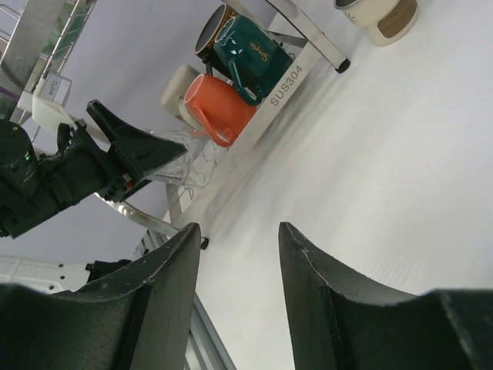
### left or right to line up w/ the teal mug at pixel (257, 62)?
right

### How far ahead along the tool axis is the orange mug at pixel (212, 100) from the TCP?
32.6 cm

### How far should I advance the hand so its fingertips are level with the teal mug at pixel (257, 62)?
35.2 cm

